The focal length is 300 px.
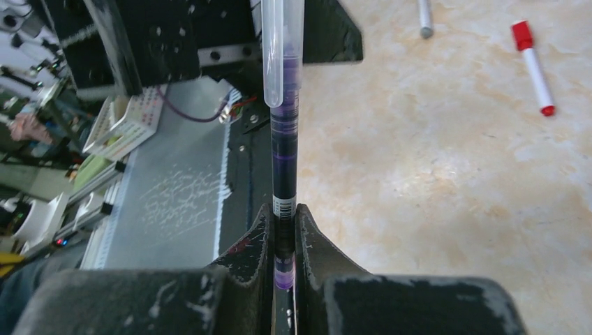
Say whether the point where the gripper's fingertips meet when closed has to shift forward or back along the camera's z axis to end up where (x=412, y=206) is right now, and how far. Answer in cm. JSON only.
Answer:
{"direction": "forward", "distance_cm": 13.8}

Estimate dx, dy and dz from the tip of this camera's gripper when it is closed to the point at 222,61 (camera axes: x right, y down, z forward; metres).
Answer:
(-0.040, -0.086, 0.032)

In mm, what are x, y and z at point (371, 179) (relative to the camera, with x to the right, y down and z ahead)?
(82, 10, 329)

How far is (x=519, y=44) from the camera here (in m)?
0.28

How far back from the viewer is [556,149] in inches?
9.29

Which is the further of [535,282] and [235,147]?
[235,147]

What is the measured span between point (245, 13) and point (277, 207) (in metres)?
0.13

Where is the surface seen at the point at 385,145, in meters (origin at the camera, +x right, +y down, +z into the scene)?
(0.100, -0.027, 0.336)

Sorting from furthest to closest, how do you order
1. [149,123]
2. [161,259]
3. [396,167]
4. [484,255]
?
[149,123] > [161,259] > [396,167] > [484,255]

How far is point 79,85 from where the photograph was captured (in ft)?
0.46

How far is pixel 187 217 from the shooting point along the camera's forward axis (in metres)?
0.50

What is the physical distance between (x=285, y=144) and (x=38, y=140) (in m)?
4.06

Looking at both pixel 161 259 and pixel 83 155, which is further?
pixel 83 155

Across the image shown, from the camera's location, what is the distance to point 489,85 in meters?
0.29

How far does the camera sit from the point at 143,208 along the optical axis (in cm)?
61.9

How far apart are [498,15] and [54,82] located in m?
3.34

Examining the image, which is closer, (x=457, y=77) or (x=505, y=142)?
(x=505, y=142)

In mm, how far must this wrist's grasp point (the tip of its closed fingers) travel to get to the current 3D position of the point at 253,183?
297

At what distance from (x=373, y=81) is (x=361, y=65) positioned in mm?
41

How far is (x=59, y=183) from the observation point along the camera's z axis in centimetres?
380.9

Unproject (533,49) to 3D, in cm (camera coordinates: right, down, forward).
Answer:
(21.9, -11.1, 27.5)

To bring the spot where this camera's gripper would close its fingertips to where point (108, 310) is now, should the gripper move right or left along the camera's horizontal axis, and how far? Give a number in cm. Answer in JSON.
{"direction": "left", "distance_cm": 1.6}

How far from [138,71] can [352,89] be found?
304mm

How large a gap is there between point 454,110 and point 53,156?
375.4 centimetres

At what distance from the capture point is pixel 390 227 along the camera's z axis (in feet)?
0.96

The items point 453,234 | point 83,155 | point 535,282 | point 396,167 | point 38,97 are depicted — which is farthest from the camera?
point 83,155

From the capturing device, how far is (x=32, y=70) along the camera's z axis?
8.190ft
